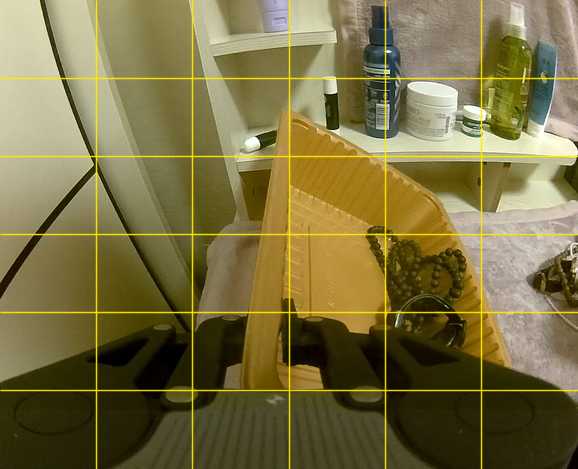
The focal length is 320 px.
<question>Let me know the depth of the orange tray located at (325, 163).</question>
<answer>about 29.4 centimeters</answer>
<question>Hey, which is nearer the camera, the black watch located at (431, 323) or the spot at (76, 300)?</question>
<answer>the black watch located at (431, 323)</answer>
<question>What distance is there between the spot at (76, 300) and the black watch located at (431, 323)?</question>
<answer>about 39.7 centimeters</answer>
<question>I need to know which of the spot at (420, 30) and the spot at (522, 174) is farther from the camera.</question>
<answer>the spot at (522, 174)</answer>
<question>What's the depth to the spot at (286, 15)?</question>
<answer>about 25.3 centimeters</answer>
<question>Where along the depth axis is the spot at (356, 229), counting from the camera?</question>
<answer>about 32.1 centimeters</answer>
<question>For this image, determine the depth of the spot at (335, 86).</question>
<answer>about 31.6 centimeters</answer>
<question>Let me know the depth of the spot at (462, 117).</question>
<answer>about 33.6 centimeters</answer>
